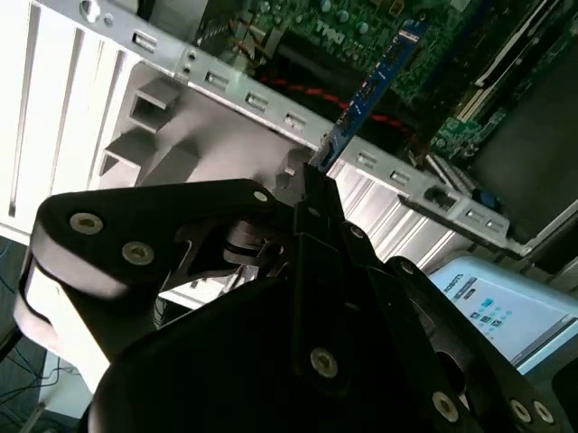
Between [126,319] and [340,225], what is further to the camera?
[340,225]

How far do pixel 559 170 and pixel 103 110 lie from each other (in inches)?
15.88

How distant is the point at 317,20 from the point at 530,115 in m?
0.200

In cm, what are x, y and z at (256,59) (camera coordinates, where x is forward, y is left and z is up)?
(30.8, 2.7, 13.3)

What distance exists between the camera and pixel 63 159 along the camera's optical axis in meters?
0.394

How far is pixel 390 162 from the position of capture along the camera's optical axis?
0.194 m

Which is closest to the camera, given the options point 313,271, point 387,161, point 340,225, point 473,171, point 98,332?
point 98,332

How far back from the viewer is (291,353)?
0.218 ft

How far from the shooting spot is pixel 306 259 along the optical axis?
9.2 cm

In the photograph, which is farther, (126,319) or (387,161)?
(387,161)

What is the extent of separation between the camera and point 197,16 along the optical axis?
17.5 centimetres

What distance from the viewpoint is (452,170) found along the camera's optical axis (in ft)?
1.056

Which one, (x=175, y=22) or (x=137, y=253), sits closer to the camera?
(x=137, y=253)

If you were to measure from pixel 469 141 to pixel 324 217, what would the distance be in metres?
0.285

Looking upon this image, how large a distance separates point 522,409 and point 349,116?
122mm

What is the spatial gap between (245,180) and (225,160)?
269mm

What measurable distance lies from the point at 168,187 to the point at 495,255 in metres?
0.435

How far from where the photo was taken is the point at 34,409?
1991 millimetres

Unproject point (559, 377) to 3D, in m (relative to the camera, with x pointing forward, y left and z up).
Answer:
(1.091, -0.837, -0.506)

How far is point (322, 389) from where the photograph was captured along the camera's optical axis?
6.2 centimetres

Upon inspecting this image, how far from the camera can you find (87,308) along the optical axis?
7.0 centimetres

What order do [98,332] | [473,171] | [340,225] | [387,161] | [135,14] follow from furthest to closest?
[473,171]
[387,161]
[135,14]
[340,225]
[98,332]

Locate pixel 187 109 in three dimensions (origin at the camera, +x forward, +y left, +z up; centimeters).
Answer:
(35.2, 9.9, 10.3)
